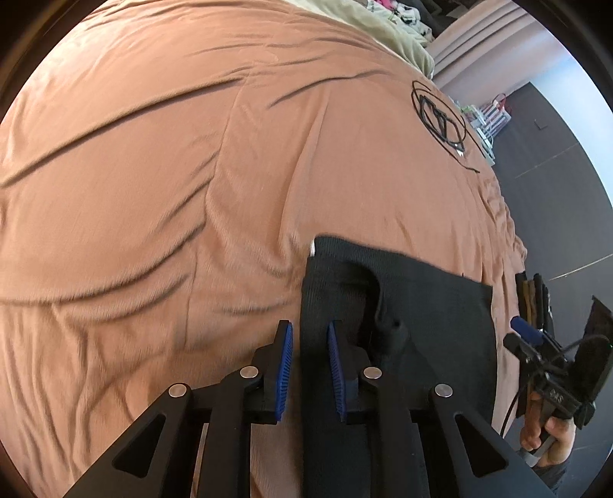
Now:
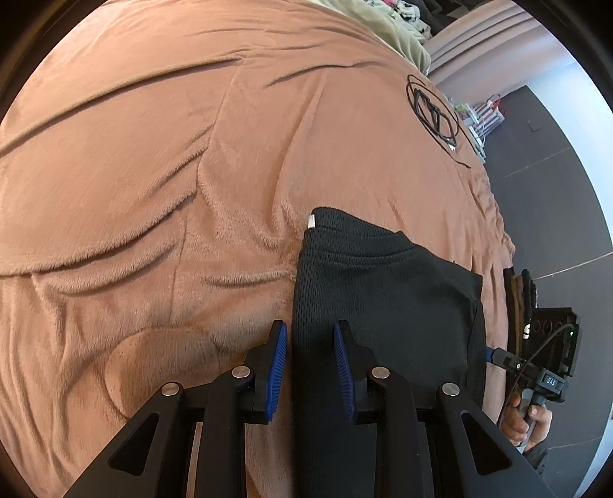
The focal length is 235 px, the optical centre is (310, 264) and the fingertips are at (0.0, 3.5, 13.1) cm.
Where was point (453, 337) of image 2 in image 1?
[460, 351]
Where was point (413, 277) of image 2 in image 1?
[418, 293]
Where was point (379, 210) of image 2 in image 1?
[385, 227]
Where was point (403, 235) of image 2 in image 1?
[405, 254]
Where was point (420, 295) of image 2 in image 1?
[425, 310]
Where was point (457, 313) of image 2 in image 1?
[464, 325]
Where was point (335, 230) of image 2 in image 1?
[335, 256]
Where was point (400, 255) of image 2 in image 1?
[402, 273]
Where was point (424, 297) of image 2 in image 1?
[430, 310]
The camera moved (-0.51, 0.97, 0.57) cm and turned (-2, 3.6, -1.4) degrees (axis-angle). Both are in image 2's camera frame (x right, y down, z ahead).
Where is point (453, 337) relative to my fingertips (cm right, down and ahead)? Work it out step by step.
Same point in image 1: (460, 351)
Lens distortion: too large to triangulate
Estimated depth ≈ 17.5 cm
Right of the camera ≈ 12.8 cm
Down from the camera ≈ 6.6 cm
Offset = (right, down, depth) − fingertips = (12.8, 6.6, 17.5) − (0.0, 3.5, 13.1) = (12.8, 3.1, 4.4) cm
Is that point where the fingertips would close? no
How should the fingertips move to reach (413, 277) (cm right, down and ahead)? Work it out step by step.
Same point in image 1: (418, 293)
Lens distortion: too large to triangulate
Estimated depth ≈ 16.4 cm
Right of the camera ≈ 7.7 cm
Down from the camera ≈ 1.0 cm
Offset = (right, down, depth) − fingertips = (7.7, 1.0, 16.4) − (0.0, 3.5, 13.1) = (7.7, -2.5, 3.3) cm
Is that point where the fingertips would close? no
